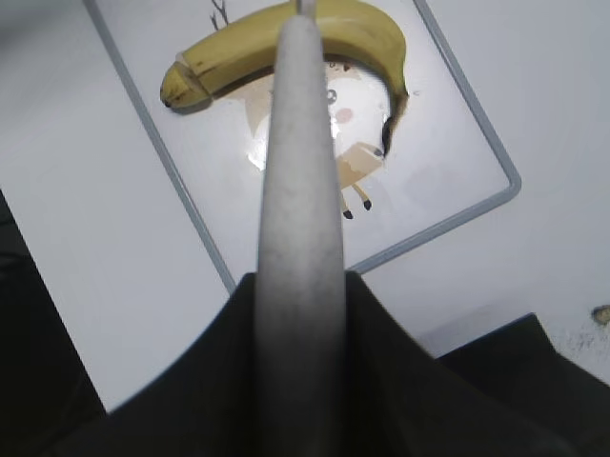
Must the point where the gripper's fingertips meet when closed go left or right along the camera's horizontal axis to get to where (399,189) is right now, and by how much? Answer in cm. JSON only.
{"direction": "right", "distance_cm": 6.8}

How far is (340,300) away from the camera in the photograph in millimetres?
94

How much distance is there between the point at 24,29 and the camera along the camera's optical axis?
36.4 centimetres

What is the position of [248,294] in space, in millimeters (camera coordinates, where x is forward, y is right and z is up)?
(102, -13, -18)

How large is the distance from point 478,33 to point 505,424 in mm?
325

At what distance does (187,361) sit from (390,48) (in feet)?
0.917

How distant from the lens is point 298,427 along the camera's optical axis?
3.28 inches

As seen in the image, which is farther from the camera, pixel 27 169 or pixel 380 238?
pixel 27 169

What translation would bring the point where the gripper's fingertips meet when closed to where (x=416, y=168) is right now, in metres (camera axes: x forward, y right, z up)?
(0.213, 0.079, 0.056)

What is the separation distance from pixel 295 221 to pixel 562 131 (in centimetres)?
30.1

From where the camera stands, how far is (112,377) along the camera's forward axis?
1.189 ft

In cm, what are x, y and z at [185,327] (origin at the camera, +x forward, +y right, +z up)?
(35.6, -9.2, -8.9)

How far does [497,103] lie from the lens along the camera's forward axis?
332 millimetres

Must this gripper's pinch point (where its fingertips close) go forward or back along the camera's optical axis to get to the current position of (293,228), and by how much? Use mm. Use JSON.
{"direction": "back", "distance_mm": 28}

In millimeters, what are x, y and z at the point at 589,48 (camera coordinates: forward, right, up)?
(325, 195, 112)

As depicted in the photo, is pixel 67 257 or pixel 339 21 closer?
pixel 339 21

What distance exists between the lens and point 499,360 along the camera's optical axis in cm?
33.4

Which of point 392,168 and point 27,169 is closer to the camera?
point 392,168

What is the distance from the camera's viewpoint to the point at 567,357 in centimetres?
33.2

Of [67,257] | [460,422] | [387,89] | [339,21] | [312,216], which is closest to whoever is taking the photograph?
[460,422]

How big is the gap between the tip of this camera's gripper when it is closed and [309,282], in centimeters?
3.3

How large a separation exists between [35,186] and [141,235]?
9.3 centimetres

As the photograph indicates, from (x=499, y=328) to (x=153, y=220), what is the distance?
0.266 m

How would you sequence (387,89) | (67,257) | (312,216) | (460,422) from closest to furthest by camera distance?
(460,422), (312,216), (387,89), (67,257)

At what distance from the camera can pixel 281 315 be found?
88 millimetres

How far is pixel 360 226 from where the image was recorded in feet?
1.109
